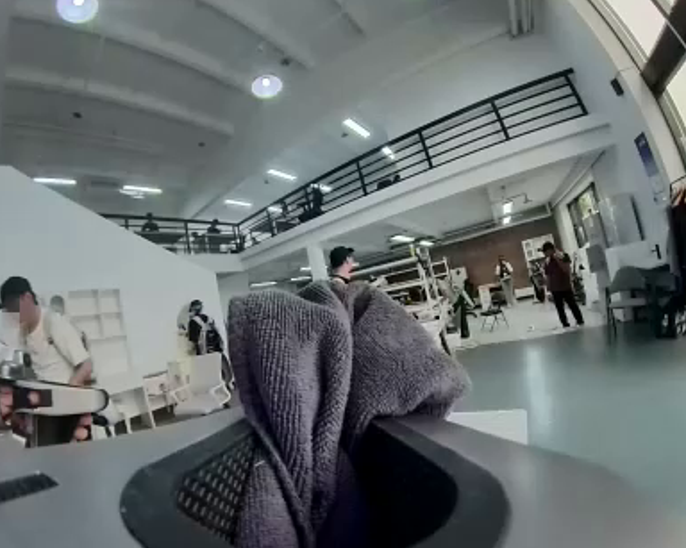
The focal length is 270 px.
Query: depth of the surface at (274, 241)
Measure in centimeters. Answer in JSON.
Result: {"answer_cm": 573.8}
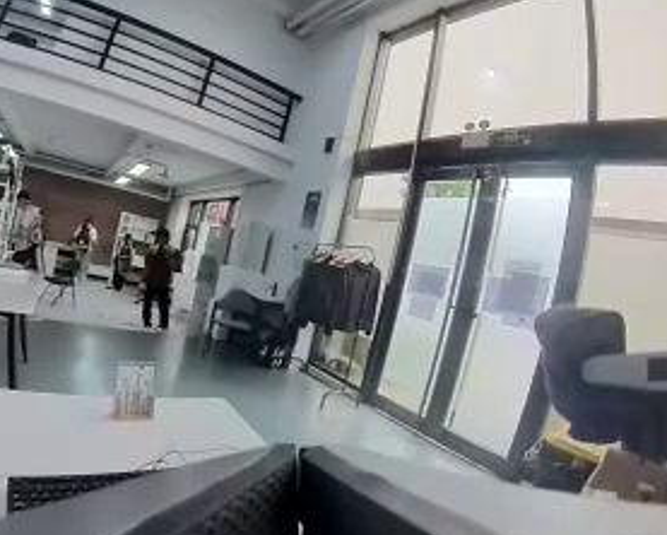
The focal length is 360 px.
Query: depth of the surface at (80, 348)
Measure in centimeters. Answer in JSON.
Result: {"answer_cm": 299.6}
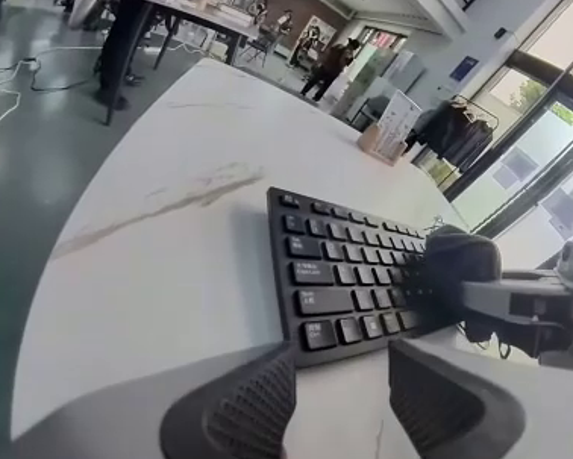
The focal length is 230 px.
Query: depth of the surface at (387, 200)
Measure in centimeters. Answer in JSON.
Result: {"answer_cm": 32.8}
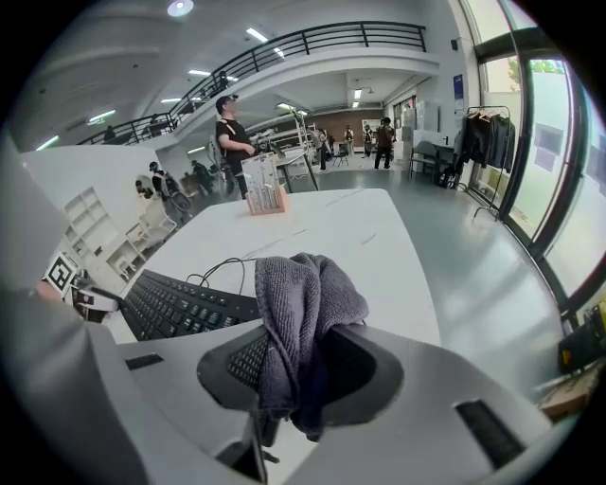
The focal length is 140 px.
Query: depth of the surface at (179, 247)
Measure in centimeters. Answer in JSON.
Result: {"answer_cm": 33.4}
